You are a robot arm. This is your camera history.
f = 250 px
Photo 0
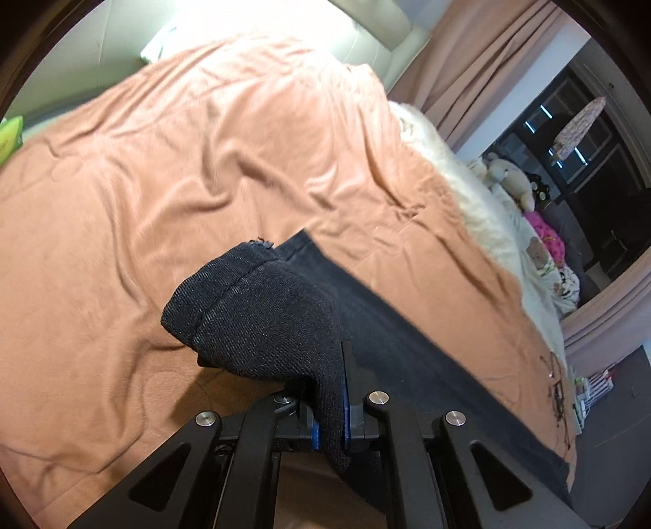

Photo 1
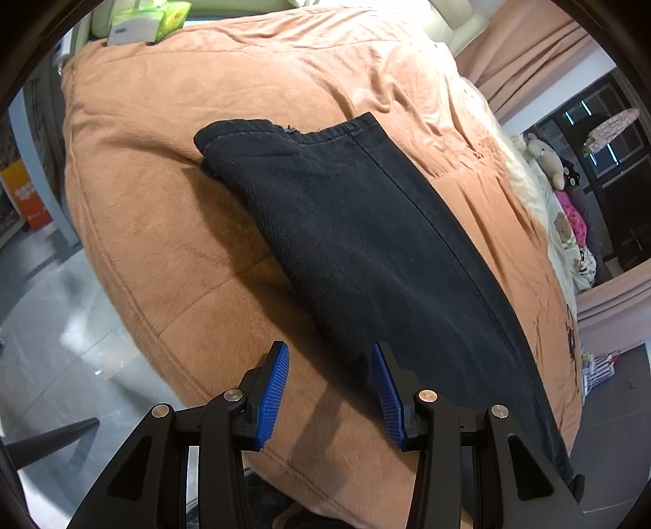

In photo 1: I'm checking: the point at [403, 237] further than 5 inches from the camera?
yes
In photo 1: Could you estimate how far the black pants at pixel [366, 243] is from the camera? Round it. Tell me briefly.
7 inches.
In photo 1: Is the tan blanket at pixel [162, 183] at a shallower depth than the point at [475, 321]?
yes
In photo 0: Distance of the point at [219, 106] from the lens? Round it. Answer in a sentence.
Its depth is about 9 inches.
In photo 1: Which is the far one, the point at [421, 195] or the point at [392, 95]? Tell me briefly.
The point at [392, 95].
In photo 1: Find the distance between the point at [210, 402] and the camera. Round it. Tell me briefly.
Roughly 3 inches from the viewpoint.
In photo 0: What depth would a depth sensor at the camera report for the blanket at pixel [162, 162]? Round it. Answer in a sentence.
The blanket at pixel [162, 162] sits about 9 inches away.
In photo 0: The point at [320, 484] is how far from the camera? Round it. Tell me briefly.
Looks like 6 inches.
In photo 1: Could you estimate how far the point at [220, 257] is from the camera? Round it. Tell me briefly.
Close to 5 inches.
